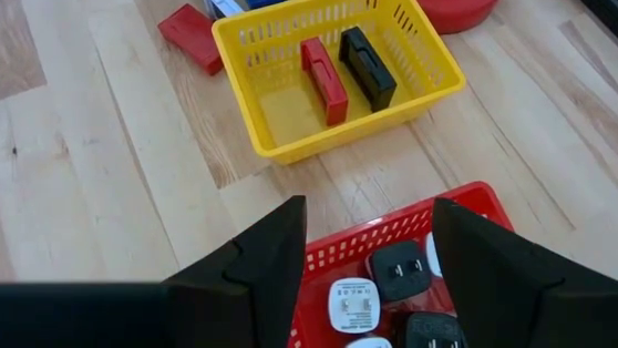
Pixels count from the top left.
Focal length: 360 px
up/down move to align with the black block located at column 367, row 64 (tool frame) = 2.0 cm up
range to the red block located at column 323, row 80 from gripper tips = 17.7 cm
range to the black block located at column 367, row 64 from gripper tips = 19.0 cm
